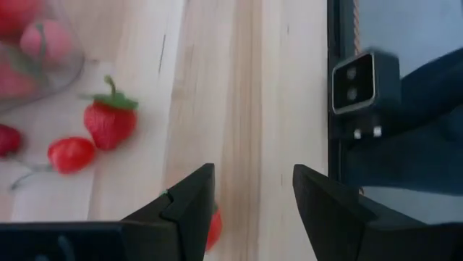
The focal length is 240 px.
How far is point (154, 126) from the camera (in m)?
0.18
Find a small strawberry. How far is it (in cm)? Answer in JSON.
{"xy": [109, 120], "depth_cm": 14.7}
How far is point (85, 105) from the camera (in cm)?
16.7
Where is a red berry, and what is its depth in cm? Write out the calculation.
Position in the image: (71, 154)
Edges: (66, 138), (77, 171)
Span in pixels = √((77 - 66)² + (171 - 138)²) = 35 px
True span ≈ 2.2 cm
Distance from the camera = focal length × true span / span in pixels = 240 × 2.2 / 35 = 15.1 cm
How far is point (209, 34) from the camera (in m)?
0.20
